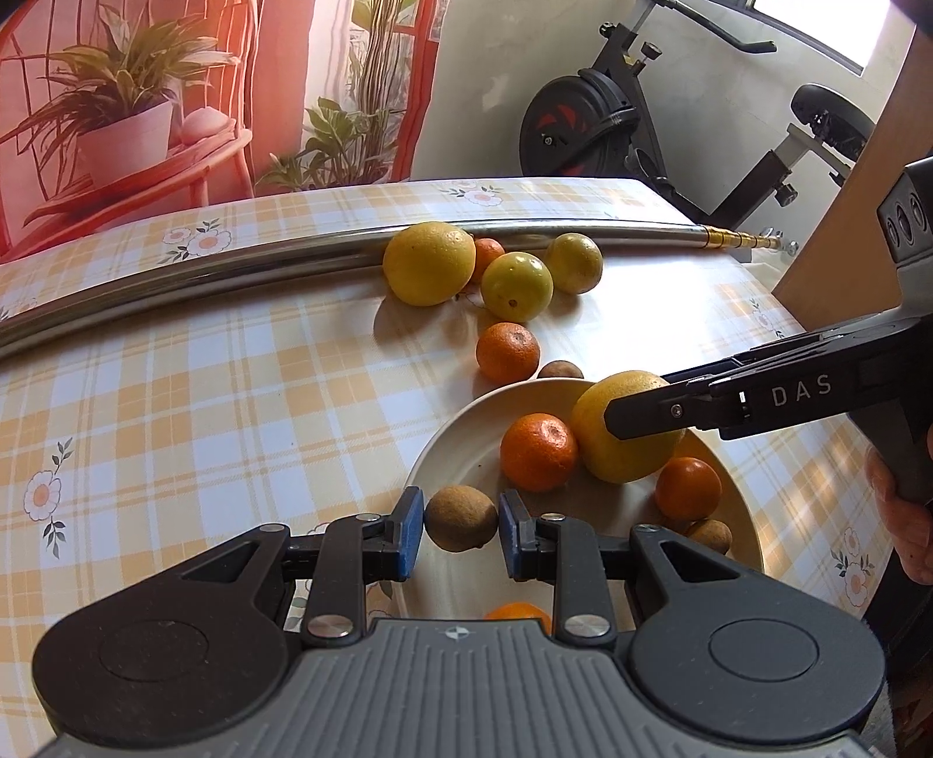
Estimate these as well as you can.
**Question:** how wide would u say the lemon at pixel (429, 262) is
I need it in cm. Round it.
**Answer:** 6

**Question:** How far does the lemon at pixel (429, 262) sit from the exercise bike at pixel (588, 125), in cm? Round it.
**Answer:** 109

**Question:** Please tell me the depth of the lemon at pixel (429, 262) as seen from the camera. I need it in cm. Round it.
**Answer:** 25

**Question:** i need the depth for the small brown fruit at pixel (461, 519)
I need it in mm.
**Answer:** 131

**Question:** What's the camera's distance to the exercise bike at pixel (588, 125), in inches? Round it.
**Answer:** 40

